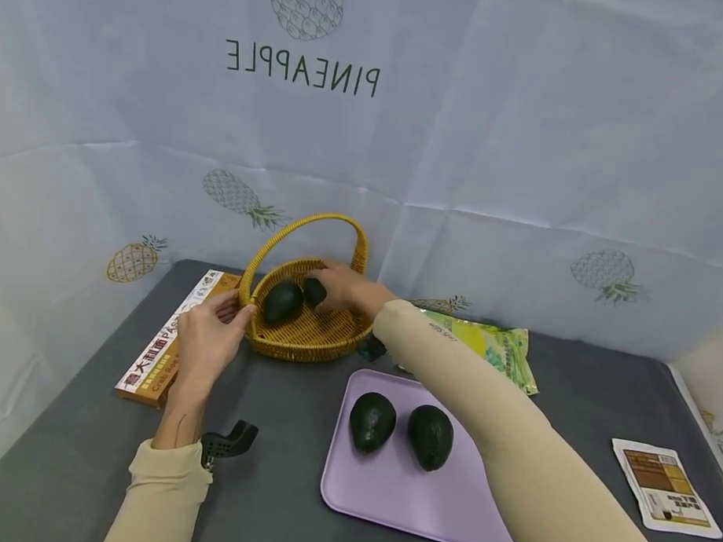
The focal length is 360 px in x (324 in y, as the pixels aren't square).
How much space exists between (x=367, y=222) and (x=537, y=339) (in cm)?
46.1

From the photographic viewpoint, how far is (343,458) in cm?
49.9

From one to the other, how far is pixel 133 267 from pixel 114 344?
7.95 inches

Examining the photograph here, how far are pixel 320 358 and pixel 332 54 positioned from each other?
47.7 cm

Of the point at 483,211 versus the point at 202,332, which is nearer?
the point at 202,332

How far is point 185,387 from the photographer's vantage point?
0.39 metres

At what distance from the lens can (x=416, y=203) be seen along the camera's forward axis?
0.54 metres

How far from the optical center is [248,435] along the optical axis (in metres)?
0.41

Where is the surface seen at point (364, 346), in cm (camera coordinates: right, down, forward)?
(0.4, 11.6, 50.3)

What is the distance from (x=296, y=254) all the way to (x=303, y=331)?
17.0 centimetres

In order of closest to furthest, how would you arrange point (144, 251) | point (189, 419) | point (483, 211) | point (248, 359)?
point (189, 419) → point (483, 211) → point (248, 359) → point (144, 251)

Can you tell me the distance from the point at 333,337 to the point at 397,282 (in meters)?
0.16

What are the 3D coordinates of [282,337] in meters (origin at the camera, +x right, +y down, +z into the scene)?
(-0.137, 0.128, 0.620)

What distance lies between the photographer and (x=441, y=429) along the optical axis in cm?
49.3

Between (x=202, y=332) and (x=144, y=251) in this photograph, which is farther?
(x=144, y=251)

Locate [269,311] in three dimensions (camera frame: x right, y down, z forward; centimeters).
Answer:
(-15.9, 7.8, 61.6)

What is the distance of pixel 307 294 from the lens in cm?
67.0

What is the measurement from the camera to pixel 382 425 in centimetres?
50.5

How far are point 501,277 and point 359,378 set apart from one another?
320mm

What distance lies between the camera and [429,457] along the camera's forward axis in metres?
0.48

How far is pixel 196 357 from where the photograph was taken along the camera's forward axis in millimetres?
396

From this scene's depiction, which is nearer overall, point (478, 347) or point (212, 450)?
point (212, 450)

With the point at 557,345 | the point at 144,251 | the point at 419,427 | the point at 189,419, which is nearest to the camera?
the point at 189,419
